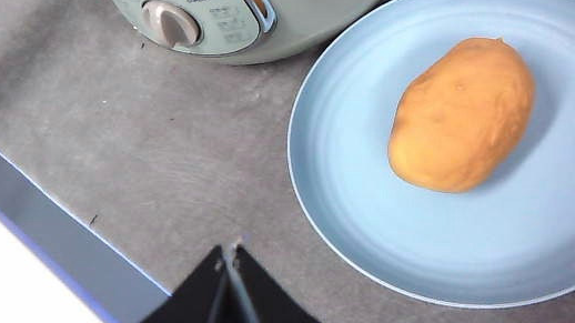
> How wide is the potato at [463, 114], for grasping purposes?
Approx. 6.2 cm
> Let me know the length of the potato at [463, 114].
Approx. 8.9 cm
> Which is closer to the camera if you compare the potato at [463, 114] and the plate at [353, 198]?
The potato
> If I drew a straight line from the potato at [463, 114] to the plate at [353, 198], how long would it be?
Approx. 8.7 cm
